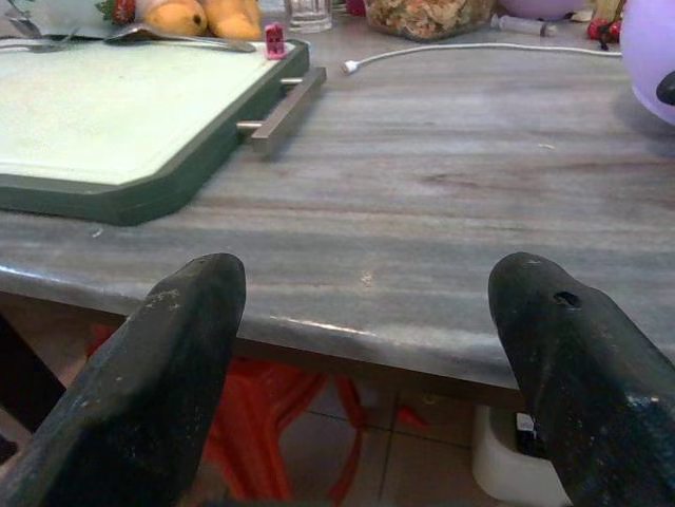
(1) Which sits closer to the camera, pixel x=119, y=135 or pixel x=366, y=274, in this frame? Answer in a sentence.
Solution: Pixel x=366, y=274 is nearer.
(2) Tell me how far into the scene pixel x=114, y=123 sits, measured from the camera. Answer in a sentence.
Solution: It's about 10 inches away.
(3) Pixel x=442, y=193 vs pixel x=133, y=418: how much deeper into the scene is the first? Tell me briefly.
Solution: 6 inches more distance.
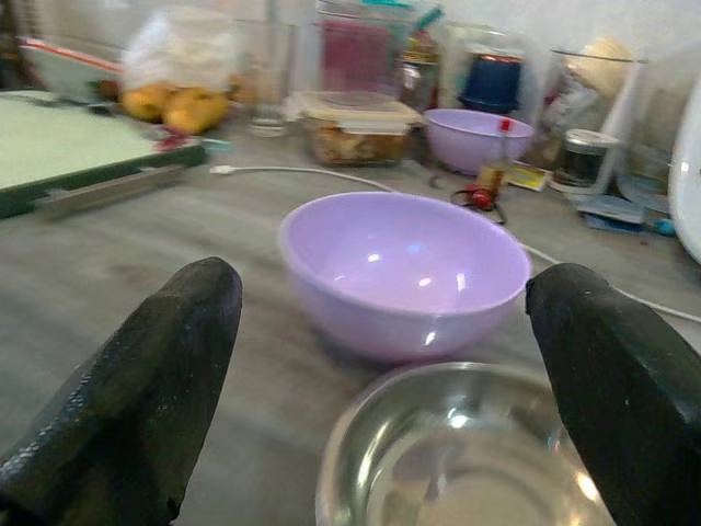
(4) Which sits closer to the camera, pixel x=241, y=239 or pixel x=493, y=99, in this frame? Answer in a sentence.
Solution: Pixel x=241, y=239 is nearer.
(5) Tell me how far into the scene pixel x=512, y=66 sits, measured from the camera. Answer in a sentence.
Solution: It's about 24 inches away.
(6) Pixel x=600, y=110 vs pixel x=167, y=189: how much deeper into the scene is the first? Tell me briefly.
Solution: 6 inches more distance.
